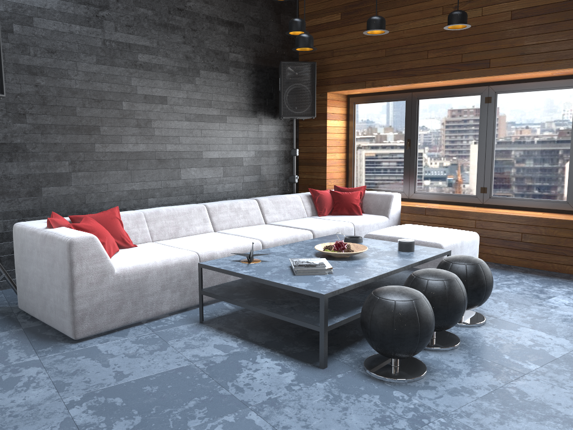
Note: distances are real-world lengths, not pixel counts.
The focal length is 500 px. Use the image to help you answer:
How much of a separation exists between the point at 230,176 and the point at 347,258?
291 centimetres

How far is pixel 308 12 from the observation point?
6.68 metres

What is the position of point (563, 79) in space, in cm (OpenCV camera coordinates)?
(286, -139, 511)

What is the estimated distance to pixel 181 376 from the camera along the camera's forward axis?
2.68 metres

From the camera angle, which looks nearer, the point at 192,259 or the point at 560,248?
the point at 192,259

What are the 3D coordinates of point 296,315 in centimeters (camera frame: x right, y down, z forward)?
(6, 60, 295)

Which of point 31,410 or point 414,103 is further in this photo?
point 414,103

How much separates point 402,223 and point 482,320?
2614mm

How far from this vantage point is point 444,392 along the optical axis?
8.21 ft

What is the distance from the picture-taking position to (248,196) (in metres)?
6.39

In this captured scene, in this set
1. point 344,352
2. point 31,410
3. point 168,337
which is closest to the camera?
point 31,410

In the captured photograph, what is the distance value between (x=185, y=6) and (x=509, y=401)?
193 inches

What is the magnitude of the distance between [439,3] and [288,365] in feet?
14.6

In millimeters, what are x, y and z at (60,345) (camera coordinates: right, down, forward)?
(-1417, 823, 3115)

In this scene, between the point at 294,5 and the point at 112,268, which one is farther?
the point at 294,5

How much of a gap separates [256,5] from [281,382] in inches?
197

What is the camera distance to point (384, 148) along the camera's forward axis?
6627 mm

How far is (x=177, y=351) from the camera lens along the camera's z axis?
3009mm

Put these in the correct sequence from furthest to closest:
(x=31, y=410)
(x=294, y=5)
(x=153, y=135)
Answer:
(x=294, y=5) → (x=153, y=135) → (x=31, y=410)

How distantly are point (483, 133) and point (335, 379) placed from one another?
409cm

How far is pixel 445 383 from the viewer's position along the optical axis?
102 inches

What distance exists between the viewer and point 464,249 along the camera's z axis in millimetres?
4416

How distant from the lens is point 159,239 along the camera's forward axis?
14.0 feet
